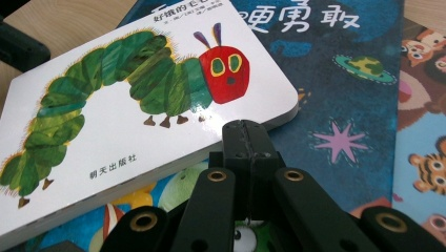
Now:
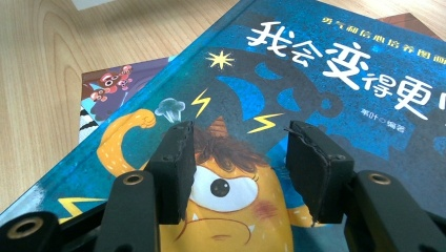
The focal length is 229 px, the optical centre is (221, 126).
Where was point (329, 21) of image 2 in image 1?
out of view
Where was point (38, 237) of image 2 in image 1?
on the gripper
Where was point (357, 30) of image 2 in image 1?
out of view
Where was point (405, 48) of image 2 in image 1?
out of view
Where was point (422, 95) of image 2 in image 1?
[267, 15]
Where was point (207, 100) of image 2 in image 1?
hidden
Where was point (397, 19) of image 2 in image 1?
out of view
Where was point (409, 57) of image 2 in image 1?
out of view
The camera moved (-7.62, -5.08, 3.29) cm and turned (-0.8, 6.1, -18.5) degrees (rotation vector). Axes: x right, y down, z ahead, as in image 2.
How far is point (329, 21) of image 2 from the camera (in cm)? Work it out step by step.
In image 1: out of view, so can't triangulate
Estimated depth ≈ 16.7 cm
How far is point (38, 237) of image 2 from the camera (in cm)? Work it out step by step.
In image 1: it moves with the camera, so can't triangulate
Estimated depth ≈ 5.0 cm
